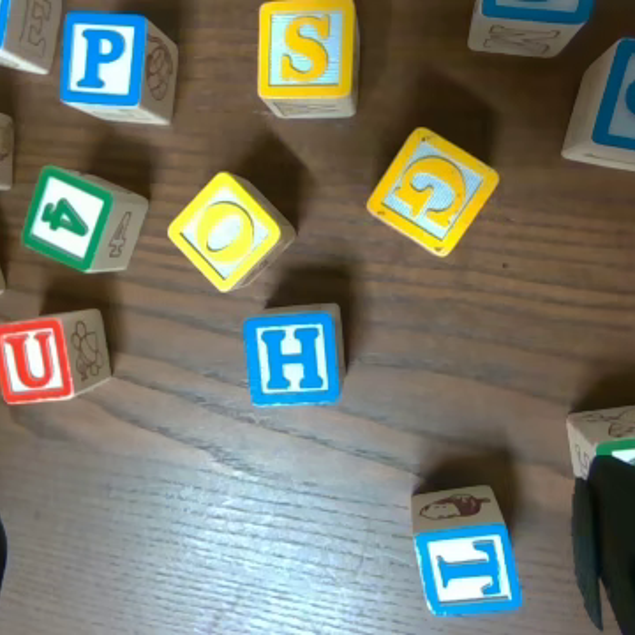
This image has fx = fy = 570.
**If a sheet slid horizontally across the camera's lens and covered the yellow cube at (x=438, y=184) before the block at (x=230, y=231), which side did it come in from, left or right?**
Right.

**Tap the block at (x=230, y=231) on its left side, camera view. Does the block at (x=230, y=231) end up closer or farther, relative to the yellow cube at (x=438, y=184)?**
Closer.

